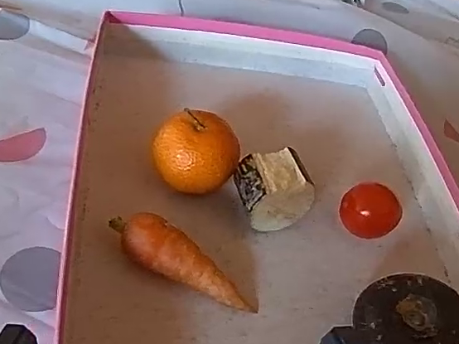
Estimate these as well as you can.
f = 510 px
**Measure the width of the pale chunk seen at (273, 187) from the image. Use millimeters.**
I'd put it at 31 mm.

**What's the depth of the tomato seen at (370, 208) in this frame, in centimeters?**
22.6 cm, roughly.

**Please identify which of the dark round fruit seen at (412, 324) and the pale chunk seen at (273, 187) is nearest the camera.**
The dark round fruit sits closer.

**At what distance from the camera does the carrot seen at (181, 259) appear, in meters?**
That's 0.199 m.

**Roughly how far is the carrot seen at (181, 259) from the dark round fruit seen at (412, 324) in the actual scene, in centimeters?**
I'd say 9.7 cm.

